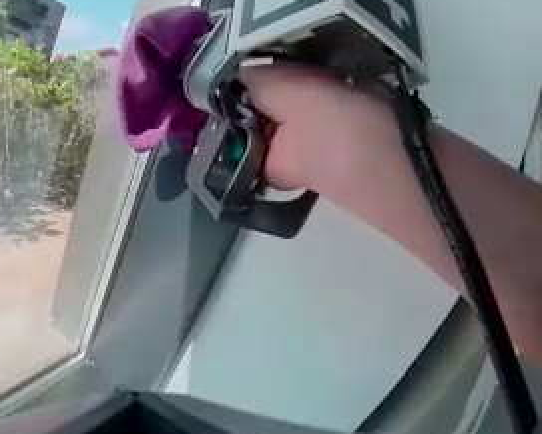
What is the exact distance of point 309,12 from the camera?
12.0cm

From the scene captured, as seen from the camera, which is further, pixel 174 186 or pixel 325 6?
pixel 174 186

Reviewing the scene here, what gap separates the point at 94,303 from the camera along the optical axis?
32.8 cm

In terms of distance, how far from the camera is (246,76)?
0.525 ft

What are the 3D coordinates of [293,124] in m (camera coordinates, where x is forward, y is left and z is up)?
(0.158, -0.013, 0.046)

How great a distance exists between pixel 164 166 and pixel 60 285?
1.016 ft

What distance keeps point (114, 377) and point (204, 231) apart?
0.248 meters

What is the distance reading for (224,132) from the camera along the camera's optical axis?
0.176 meters

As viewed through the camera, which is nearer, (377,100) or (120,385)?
(377,100)

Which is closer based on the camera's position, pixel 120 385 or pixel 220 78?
pixel 220 78

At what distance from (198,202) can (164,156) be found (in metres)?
0.061

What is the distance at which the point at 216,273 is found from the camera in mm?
339

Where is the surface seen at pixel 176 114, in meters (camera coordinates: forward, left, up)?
(0.257, 0.078, 0.093)

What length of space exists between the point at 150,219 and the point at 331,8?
0.867ft

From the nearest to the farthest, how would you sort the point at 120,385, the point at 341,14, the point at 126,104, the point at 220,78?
the point at 341,14
the point at 220,78
the point at 126,104
the point at 120,385

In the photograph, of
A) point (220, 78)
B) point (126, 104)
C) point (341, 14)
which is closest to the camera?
point (341, 14)

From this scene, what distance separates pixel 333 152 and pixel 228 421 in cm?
12.1

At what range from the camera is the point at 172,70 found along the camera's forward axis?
0.243 metres

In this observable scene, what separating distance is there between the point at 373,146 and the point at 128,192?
0.262m

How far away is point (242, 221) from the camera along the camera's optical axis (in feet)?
0.603

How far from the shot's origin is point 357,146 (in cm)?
14.4

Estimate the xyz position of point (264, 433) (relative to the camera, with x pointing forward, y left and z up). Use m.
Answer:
(0.074, -0.003, -0.058)

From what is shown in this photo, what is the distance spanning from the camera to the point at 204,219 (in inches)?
12.33
